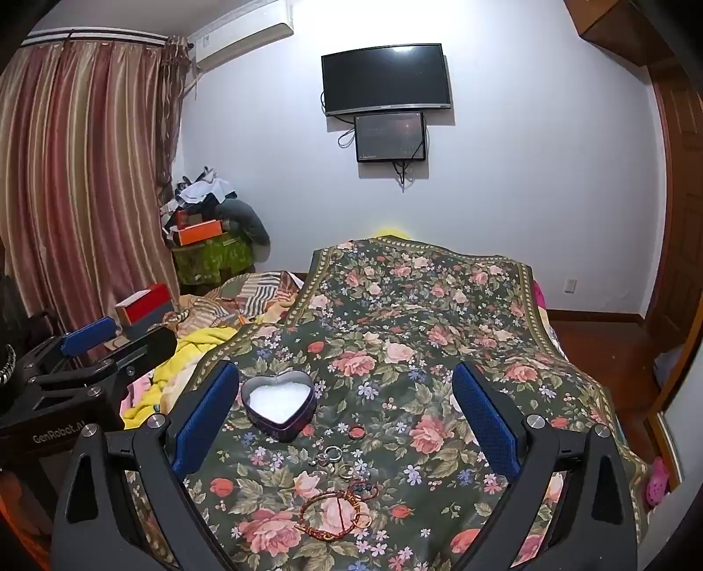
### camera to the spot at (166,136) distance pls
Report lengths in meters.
1.562

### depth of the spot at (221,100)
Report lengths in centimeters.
154.9

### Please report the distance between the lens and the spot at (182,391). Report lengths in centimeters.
40.1

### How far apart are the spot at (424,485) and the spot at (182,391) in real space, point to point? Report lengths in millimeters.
413

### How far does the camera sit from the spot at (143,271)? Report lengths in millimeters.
1496

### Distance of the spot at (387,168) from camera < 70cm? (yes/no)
No

